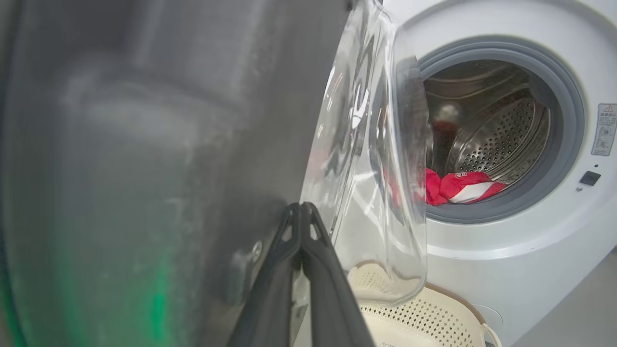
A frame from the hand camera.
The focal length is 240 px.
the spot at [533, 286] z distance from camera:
424 millimeters
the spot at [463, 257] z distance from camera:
479 millimeters
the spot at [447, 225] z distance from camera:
486 millimeters
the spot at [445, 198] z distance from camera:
495 millimeters
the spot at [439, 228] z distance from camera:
495 millimeters
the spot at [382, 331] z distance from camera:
555 millimeters
